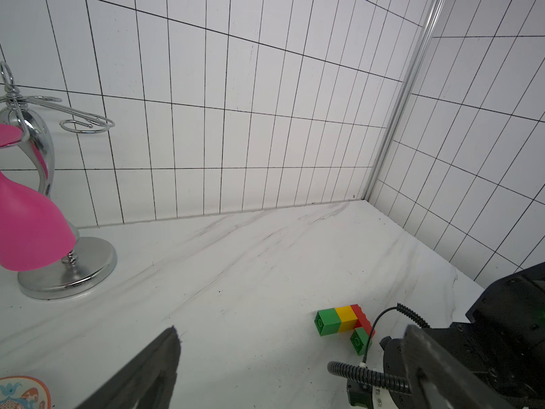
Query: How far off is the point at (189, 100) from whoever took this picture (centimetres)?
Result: About 55.8 cm
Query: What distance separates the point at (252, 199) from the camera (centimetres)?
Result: About 75.6 cm
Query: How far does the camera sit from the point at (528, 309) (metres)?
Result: About 0.178 m
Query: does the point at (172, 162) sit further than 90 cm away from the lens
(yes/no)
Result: No
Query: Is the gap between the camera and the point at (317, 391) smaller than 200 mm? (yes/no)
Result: No
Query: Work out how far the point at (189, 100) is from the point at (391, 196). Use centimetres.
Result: About 77.7 cm
